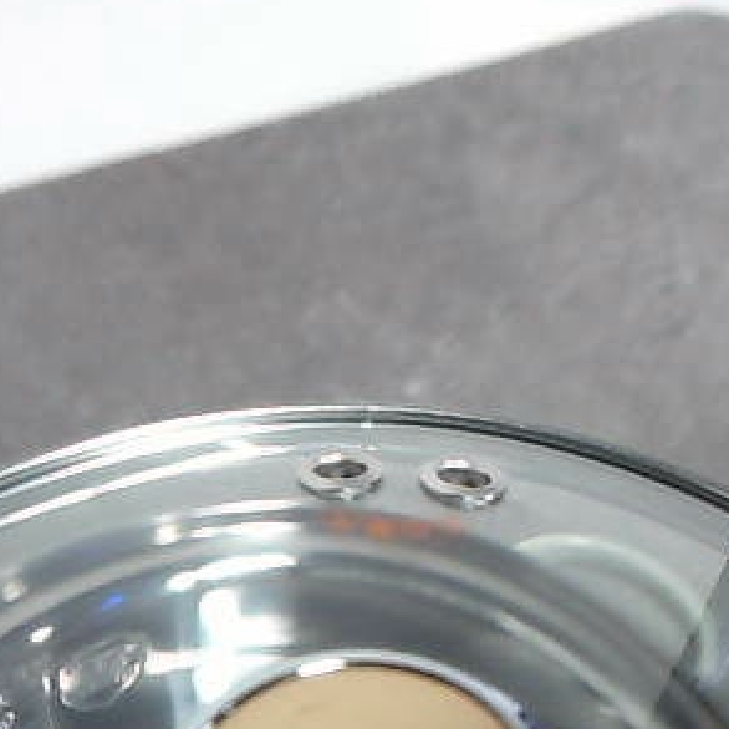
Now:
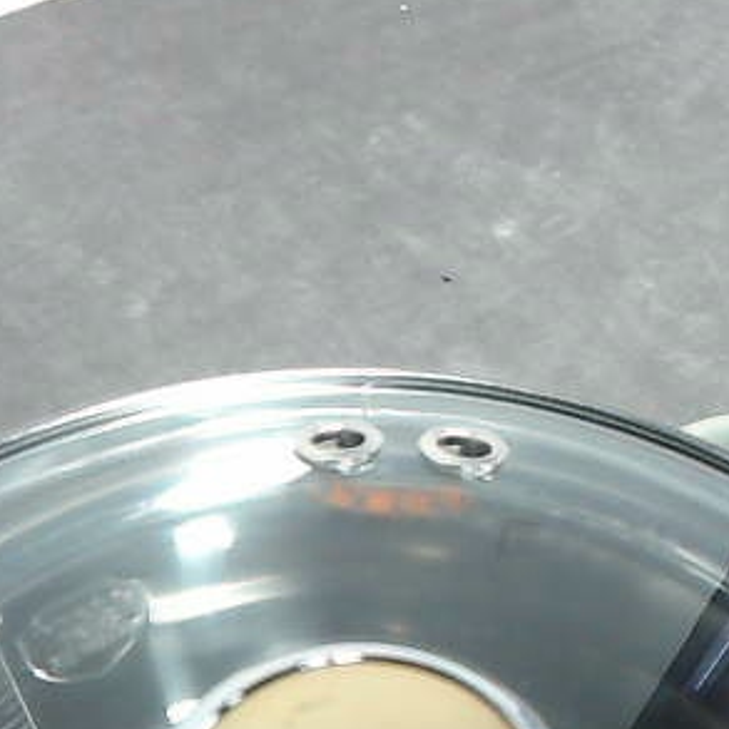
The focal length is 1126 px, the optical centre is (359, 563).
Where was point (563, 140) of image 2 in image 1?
[463, 320]
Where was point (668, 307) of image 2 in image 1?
hidden
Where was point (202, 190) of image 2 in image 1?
[169, 344]
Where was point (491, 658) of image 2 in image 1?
hidden
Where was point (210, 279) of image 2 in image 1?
[174, 416]
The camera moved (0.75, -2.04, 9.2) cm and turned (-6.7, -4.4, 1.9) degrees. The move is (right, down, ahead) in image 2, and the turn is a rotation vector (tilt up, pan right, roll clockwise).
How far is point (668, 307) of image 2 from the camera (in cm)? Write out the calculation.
Same point in image 1: hidden, so can't triangulate
Estimated depth ≈ 43.5 cm
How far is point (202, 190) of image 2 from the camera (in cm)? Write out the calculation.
Same point in image 1: (169, 344)
Lens distortion: small
Corrected for the turn = (169, 344) rotated by (6.7, 4.4, -1.9) degrees = (243, 212)
Shift in x = 243 − 202 = 41 px
Pixels from centre = 243 − 359 = -116 px
Depth = (focal length × move right − pixels from centre × move ahead) / shift = (1126 × 0.75 − (-116) × 9.2) / 41 = (844.5 − (-1067.2)) / 41 = 1911.7 / 41 = 46.6 cm
